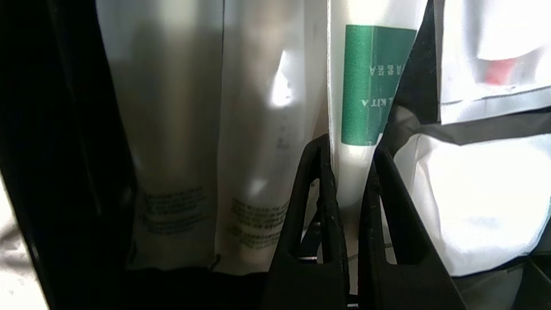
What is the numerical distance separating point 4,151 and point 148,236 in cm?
5.2

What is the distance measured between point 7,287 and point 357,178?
0.174m

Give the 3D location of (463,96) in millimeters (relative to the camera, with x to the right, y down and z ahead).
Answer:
(71, -22, 136)

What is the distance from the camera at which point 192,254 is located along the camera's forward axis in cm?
14.5

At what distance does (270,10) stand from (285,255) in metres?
0.069

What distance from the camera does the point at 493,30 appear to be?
0.120 metres

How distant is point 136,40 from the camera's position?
0.383 ft

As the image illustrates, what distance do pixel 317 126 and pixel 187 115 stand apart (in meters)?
0.043

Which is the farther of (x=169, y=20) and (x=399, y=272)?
(x=169, y=20)

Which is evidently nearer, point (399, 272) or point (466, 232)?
point (399, 272)

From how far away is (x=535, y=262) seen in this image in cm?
16.5

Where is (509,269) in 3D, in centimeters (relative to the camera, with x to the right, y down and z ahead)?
(11.1, 5.4, 16.4)

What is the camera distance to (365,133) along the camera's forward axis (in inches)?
3.72

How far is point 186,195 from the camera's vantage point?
13.6 cm

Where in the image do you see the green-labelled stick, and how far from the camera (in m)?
[373,84], 0.090 m

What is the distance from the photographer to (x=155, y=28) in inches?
4.54

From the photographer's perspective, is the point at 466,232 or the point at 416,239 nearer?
the point at 416,239

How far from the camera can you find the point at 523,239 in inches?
5.79
